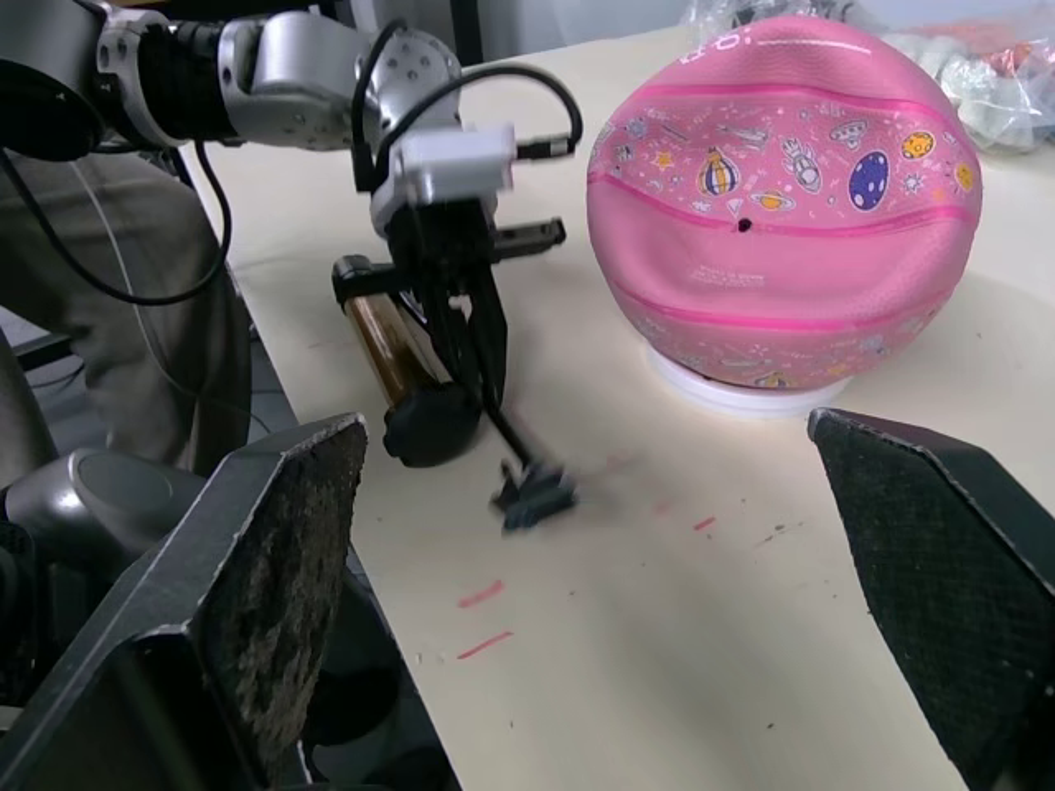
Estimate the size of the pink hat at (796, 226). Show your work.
Physical size ≈ 16.1 cm
Edges: (706, 47), (867, 368)
Size in the image = √((867 - 706)² + (368 - 47)²) = 359 px
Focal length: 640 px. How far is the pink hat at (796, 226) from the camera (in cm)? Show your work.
Distance = focal length × physical size / size in the image = 640 × 16.1 / 359 = 28.7 cm
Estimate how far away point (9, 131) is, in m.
0.311
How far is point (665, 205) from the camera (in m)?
0.305
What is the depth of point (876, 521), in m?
0.084
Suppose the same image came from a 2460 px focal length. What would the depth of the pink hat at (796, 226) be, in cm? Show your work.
Distance = focal length × physical size / size in the image = 2460 × 16.1 / 359 = 110.3 cm
